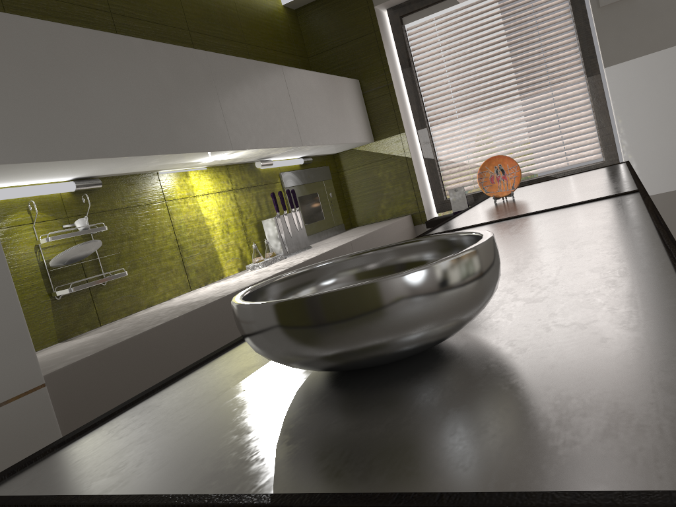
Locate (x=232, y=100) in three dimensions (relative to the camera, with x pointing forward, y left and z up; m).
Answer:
(2.58, 0.47, 0.68)

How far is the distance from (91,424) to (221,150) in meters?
1.88

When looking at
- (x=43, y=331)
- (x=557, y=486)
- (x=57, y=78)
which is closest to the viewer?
(x=557, y=486)

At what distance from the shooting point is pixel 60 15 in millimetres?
2254

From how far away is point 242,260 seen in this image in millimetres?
2991

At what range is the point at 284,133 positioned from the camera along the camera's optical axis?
295cm

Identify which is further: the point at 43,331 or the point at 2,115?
the point at 43,331

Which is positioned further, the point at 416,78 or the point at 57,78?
the point at 416,78

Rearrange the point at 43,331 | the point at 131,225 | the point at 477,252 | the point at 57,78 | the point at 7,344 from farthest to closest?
the point at 131,225
the point at 43,331
the point at 57,78
the point at 7,344
the point at 477,252

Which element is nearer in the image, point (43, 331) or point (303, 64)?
point (43, 331)

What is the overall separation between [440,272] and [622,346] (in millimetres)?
167

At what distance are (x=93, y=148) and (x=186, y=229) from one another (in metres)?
0.85

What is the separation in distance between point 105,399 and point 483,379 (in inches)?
51.5

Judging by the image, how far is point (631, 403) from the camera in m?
0.40

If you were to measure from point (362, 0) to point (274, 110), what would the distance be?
57.8 inches

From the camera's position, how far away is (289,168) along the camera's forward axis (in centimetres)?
360

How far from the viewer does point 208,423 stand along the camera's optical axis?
1.94ft

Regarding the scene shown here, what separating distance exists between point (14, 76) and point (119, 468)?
149 cm

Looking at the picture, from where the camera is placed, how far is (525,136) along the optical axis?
3.82m

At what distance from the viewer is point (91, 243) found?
1.97 m

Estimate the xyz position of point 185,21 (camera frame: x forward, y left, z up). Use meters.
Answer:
(2.95, 0.77, 1.17)

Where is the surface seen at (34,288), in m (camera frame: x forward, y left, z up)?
(1.94, 1.01, -0.11)

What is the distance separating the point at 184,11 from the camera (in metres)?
2.96
